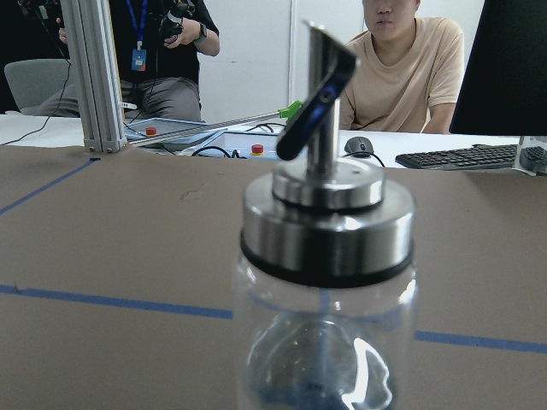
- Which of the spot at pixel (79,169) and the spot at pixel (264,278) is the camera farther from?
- the spot at pixel (79,169)
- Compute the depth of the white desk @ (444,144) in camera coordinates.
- about 116.8 cm
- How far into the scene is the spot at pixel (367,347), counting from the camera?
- about 11.3 cm
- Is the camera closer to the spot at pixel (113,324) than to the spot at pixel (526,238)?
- yep
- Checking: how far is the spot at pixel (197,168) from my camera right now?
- about 64.0 cm
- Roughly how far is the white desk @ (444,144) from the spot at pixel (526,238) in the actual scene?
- about 79.0 cm
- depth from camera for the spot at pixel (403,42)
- about 130.0 cm
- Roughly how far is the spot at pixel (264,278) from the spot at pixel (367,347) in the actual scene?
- about 3.6 cm
